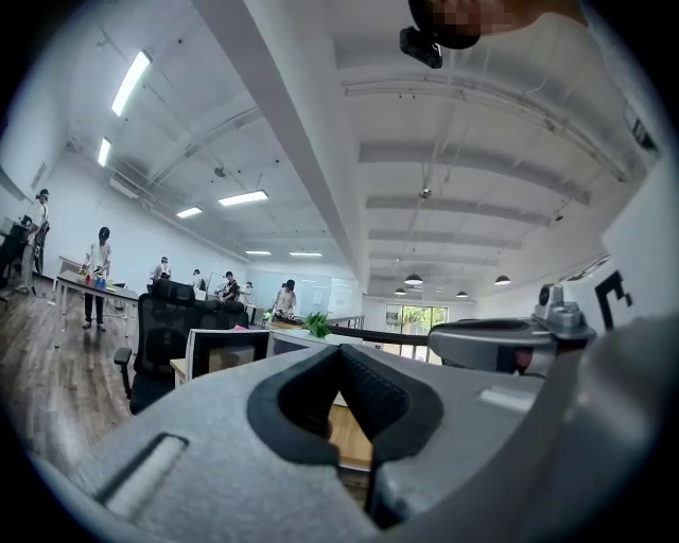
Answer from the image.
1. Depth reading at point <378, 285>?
Point <378, 285> sits 6.13 metres from the camera.
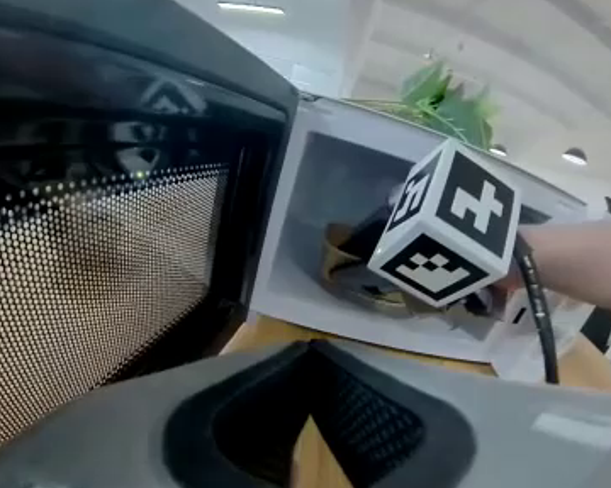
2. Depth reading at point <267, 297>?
Point <267, 297> sits 0.28 metres from the camera.
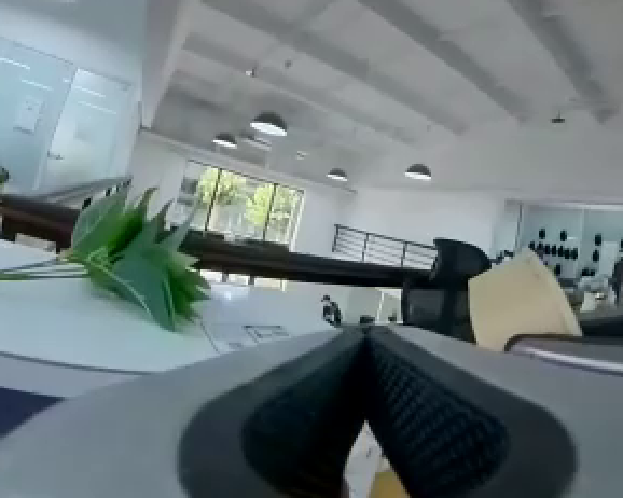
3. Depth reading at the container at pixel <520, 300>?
The container at pixel <520, 300> sits 0.13 metres from the camera.
